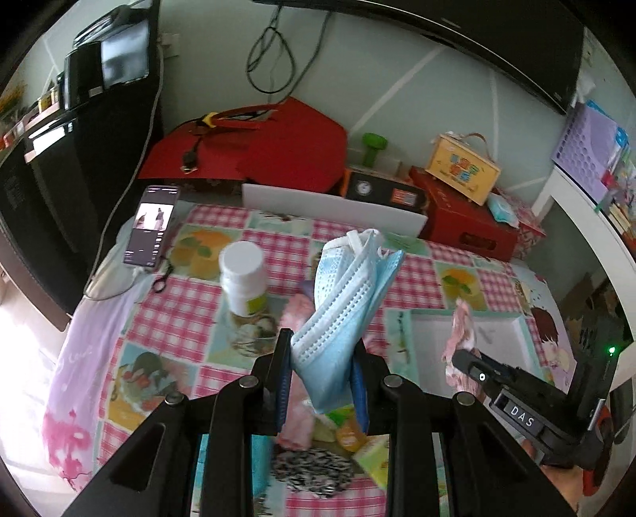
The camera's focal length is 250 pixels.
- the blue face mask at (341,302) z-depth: 10.8 cm
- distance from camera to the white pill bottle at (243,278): 25.2 cm
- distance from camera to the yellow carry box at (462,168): 55.1 cm
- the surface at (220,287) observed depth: 34.6 cm
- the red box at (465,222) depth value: 53.7 cm
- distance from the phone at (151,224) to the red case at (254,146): 24.5 cm
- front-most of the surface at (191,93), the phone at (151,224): The phone at (151,224)
